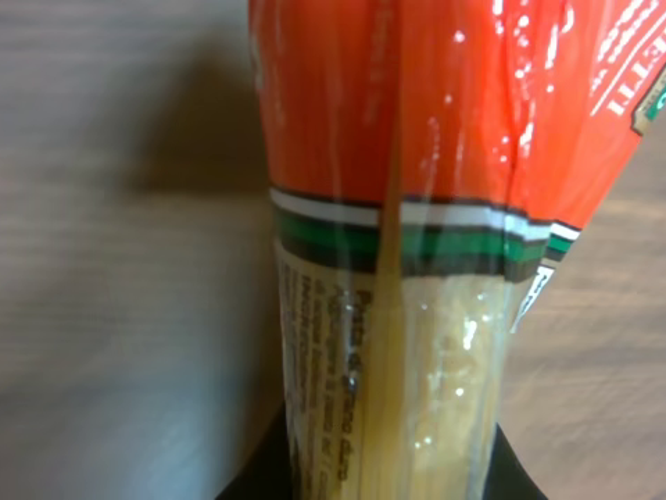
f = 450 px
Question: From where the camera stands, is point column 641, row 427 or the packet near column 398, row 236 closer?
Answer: the packet near column 398, row 236

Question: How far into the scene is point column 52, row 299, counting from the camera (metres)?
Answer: 0.151 metres

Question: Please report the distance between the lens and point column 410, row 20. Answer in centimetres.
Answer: 5.3 centimetres

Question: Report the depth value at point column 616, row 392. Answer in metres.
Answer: 0.214 metres

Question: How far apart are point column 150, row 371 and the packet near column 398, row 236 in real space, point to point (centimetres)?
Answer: 13.4 centimetres

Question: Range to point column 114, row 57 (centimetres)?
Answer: 14.5 centimetres

